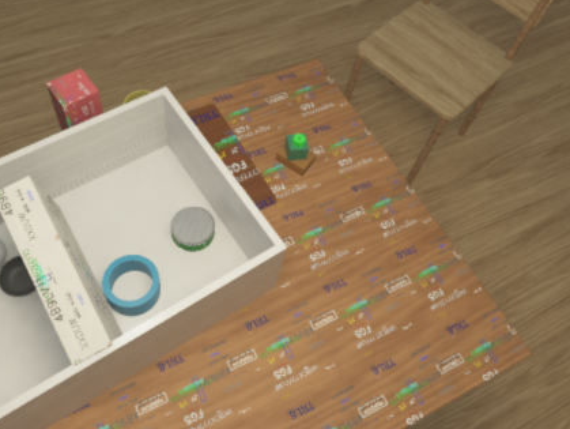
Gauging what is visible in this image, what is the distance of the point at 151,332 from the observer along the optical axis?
0.89m

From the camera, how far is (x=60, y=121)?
110.3 cm

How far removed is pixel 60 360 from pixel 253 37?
200.7 cm

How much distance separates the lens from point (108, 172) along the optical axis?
3.857 ft

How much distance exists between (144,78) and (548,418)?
1.99 m

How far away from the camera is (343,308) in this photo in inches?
43.59

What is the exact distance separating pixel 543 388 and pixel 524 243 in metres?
0.55

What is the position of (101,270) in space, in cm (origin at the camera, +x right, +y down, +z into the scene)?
(-34.3, 10.3, 107.7)

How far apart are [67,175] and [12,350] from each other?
331 millimetres

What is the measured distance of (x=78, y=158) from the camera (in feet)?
3.55

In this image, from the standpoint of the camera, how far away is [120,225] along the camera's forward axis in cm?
112.5

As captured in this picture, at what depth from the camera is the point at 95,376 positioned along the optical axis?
88.8cm

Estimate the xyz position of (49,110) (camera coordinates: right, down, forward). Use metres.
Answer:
(-0.969, -0.426, 2.329)

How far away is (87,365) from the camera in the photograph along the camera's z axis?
2.727ft
